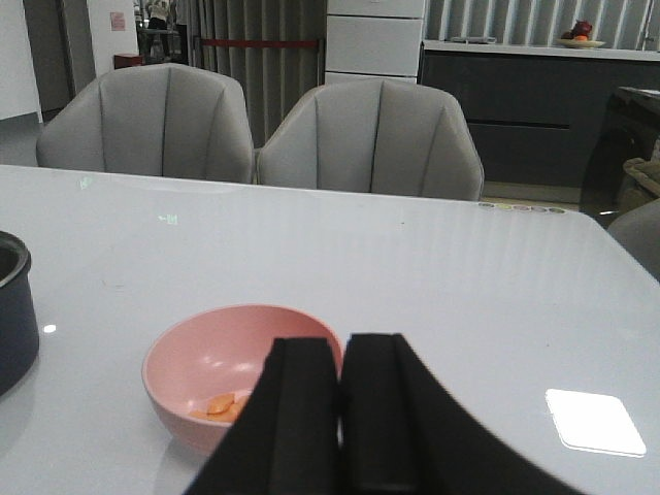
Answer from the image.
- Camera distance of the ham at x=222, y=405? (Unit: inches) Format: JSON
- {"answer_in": 14.8}
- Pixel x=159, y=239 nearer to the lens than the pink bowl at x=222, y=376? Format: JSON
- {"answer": false}
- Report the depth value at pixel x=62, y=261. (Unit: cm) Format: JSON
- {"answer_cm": 60.1}
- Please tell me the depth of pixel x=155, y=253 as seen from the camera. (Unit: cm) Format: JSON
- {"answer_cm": 63.4}
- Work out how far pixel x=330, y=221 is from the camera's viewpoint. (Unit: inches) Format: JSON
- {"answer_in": 30.0}
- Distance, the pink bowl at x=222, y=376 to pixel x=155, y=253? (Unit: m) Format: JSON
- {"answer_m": 0.284}
